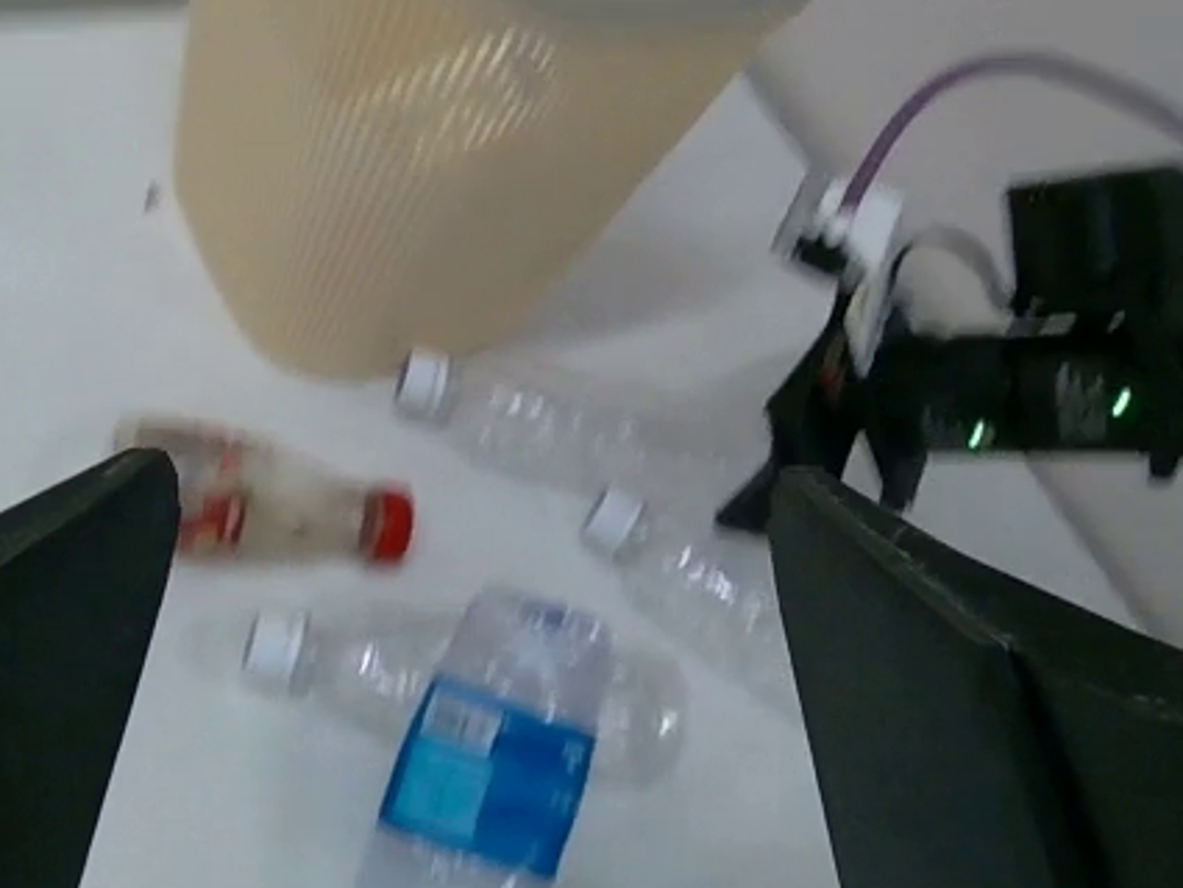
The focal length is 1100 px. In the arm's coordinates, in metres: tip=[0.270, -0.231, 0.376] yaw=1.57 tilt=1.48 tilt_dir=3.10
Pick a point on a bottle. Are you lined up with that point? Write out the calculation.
Bottle: at (496, 752)
Where the gripper would land if lowered vertically: (127, 869)
Error right in the image ≈ 0.124 m
Error up in the image ≈ 0.040 m
Image right, in the arm's axes = (cos(yaw), sin(yaw)) = (cos(1.57), sin(1.57)) = (0.001, 1.000)
Image up, in the arm's axes = (-sin(yaw), cos(yaw)) = (-1.000, 0.001)
Move = error right * image right + error up * image up = 0.124 * (0.001, 1.000) + 0.040 * (-1.000, 0.001) = (-0.040, 0.124) m
Goal = tip + move = (0.270, -0.231) + (-0.040, 0.124) = (0.230, -0.107) m
Length of the move = sqrt((-0.040)^2 + 0.124^2) = 0.130 m
Lined up (within 0.02 m)? 0.130 >= 0.02, so no
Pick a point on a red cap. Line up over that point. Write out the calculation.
Red cap: at (391, 505)
Where the gripper would land if lowered vertically: (127, 869)
Error right in the image ≈ 0.086 m
Error up in the image ≈ 0.163 m
Image right, in the arm's axes = (cos(yaw), sin(yaw)) = (cos(1.57), sin(1.57)) = (0.001, 1.000)
Image up, in the arm's axes = (-sin(yaw), cos(yaw)) = (-1.000, 0.001)
Move = error right * image right + error up * image up = 0.086 * (0.001, 1.000) + 0.163 * (-1.000, 0.001) = (-0.163, 0.086) m
Goal = tip + move = (0.270, -0.231) + (-0.163, 0.086) = (0.107, -0.145) m
Length of the move = sqrt((-0.163)^2 + 0.086^2) = 0.184 m
Lined up already (within 0.02 m)? 0.184 >= 0.02, so no
